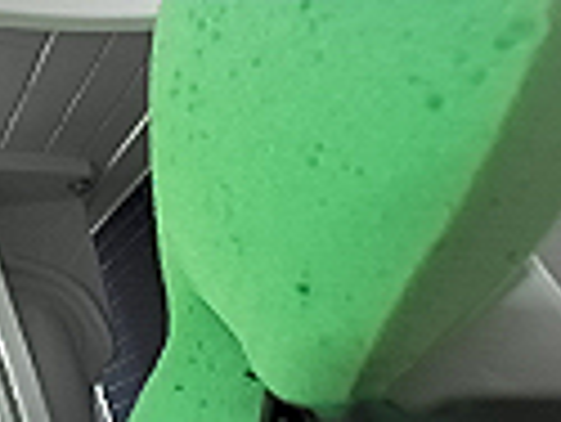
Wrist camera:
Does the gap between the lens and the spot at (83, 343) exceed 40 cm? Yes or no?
yes
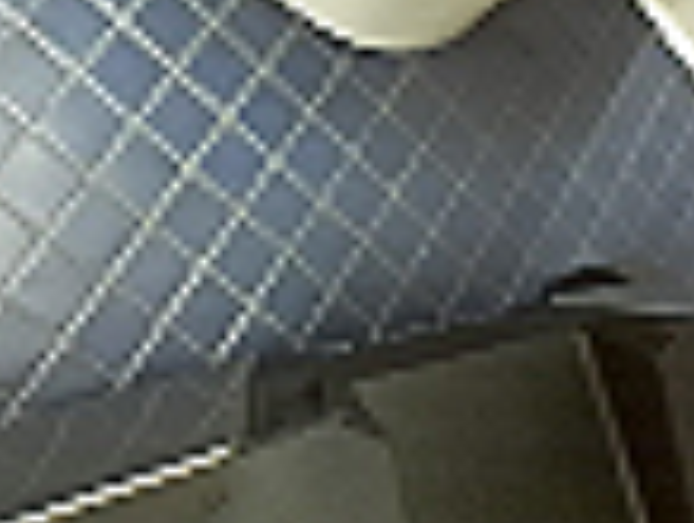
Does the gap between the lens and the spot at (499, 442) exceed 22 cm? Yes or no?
yes
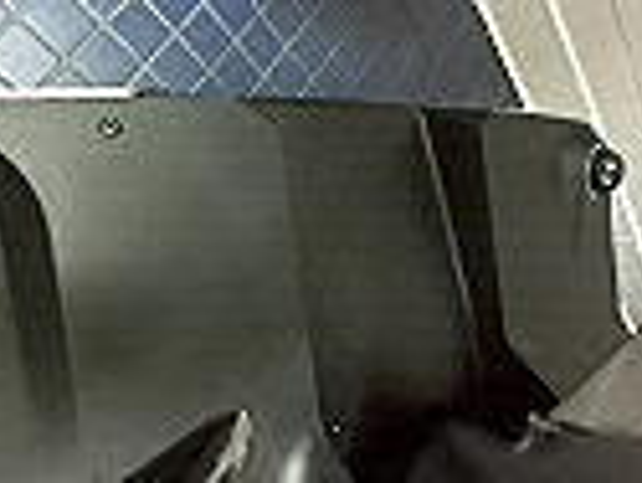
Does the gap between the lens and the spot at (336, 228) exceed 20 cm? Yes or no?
yes
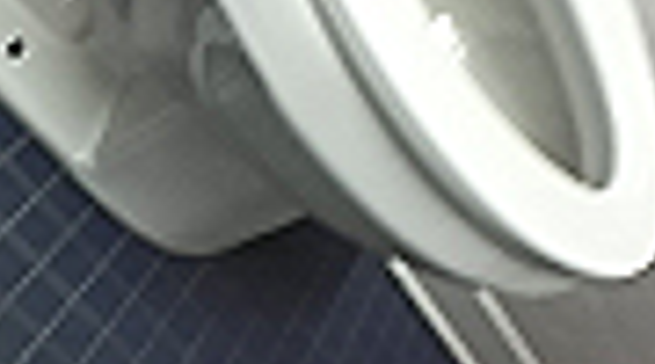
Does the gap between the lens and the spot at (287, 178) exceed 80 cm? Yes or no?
no
